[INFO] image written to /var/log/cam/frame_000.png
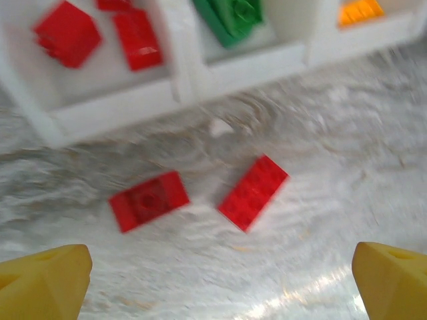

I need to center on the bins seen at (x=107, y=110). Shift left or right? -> Confirmed: left.
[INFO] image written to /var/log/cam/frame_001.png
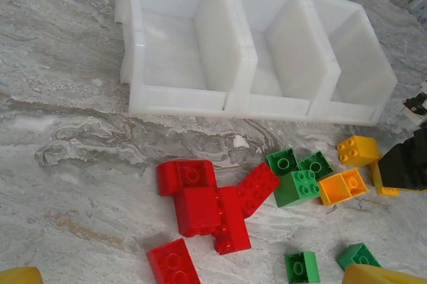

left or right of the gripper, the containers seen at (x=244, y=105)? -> Right.
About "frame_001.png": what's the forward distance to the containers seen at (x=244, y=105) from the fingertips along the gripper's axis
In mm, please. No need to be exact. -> 268 millimetres in the pointing direction.
